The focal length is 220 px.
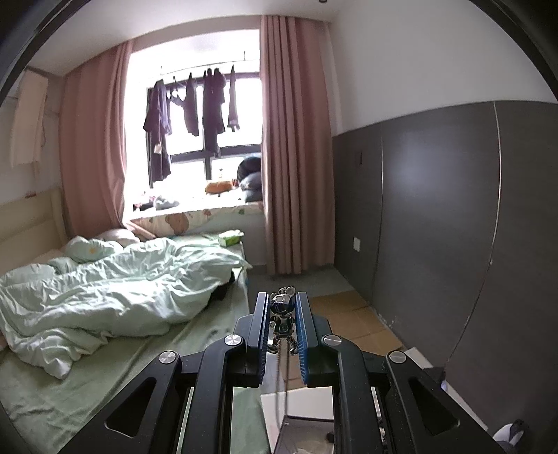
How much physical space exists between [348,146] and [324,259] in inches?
38.39

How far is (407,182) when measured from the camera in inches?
35.16

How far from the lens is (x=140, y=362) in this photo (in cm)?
45.4

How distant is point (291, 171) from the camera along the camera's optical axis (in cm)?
154.7

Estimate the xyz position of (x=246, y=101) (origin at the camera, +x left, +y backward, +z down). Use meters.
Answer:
(0.400, -2.113, -1.663)

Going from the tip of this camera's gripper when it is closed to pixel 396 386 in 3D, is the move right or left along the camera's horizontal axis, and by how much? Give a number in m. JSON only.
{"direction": "right", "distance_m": 0.036}

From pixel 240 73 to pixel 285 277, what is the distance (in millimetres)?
2367

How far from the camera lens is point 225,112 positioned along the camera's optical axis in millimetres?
1849

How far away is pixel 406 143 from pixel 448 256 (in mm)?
565

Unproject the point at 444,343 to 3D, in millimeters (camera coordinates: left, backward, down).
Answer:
(-727, -673, 445)

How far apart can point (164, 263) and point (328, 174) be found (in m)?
1.373

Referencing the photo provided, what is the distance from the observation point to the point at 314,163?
160.2cm

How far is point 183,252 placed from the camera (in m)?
1.018

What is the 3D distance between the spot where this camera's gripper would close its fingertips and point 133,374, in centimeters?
58.9

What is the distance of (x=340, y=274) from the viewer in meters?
1.826

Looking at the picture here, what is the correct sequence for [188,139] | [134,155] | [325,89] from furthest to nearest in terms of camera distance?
[188,139] > [134,155] > [325,89]

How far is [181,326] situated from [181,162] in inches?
91.26

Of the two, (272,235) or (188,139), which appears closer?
(272,235)

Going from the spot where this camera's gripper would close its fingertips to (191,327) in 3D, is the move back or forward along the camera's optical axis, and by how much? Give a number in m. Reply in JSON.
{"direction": "forward", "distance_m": 0.502}

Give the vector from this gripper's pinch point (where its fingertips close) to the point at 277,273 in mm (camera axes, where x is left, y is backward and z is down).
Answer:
(25, -1700, 223)

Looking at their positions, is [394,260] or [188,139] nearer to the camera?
[394,260]

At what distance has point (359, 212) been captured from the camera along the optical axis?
1.415 metres

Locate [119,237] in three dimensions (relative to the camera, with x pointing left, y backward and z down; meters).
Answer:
(1.190, -1.261, -0.040)

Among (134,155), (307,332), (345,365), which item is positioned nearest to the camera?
(345,365)

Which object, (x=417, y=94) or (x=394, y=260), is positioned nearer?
(x=417, y=94)

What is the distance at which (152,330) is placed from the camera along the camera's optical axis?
22.52 inches

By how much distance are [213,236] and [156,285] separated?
825mm
